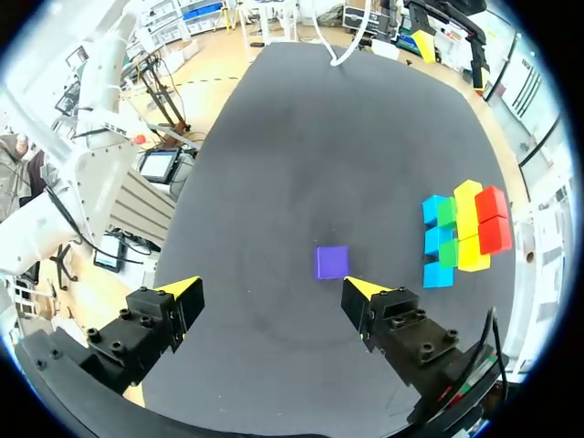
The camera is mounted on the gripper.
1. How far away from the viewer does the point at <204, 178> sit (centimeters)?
24.8 cm
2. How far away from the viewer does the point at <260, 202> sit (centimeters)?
23.0 cm
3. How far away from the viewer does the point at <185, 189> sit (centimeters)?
24.5 cm
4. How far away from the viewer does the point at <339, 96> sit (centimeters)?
29.4 cm
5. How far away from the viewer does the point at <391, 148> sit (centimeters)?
24.7 cm
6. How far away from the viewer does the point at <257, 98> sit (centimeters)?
30.1 cm
